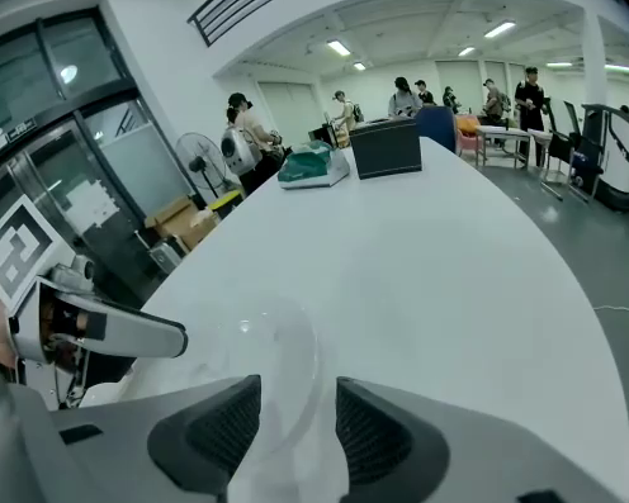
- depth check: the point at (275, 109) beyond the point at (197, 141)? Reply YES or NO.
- YES
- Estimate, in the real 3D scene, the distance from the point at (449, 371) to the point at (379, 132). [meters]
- approximately 0.361 metres
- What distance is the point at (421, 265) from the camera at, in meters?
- approximately 0.162 metres
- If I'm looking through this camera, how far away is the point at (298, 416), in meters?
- approximately 0.091 metres
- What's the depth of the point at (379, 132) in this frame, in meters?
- approximately 0.313 metres
